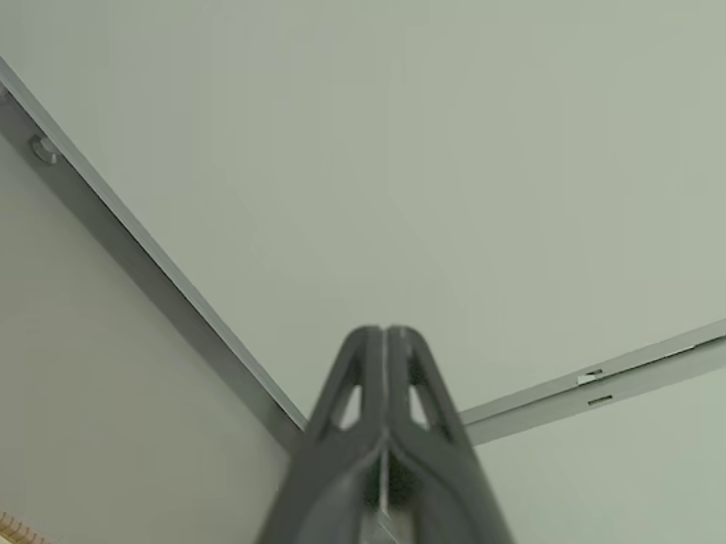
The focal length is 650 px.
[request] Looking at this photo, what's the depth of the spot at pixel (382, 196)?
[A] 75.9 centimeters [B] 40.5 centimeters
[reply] [A]
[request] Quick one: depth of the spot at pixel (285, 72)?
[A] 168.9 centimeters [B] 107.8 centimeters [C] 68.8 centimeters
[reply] [C]
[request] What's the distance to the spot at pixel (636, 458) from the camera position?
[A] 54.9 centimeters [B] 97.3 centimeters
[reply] [B]
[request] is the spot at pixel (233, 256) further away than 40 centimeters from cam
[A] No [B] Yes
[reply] [B]
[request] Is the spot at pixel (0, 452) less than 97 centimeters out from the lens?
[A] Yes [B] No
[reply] [A]
